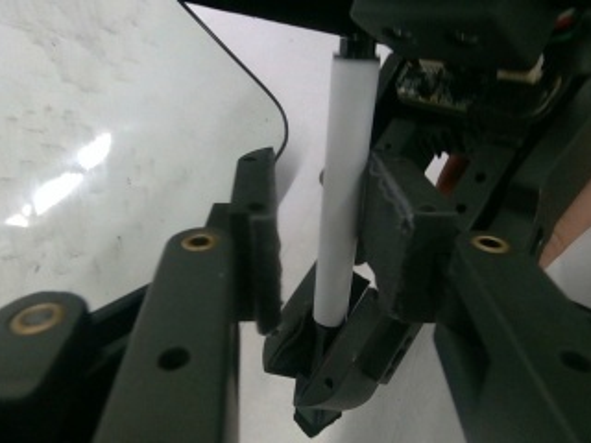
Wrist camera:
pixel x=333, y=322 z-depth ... 12.0 centimeters.
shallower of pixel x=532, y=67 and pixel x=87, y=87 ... Pixel x=532, y=67.
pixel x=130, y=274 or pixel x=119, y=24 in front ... Pixel x=130, y=274.
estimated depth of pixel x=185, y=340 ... 5.3 centimeters.
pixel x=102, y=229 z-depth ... 18.8 centimeters.
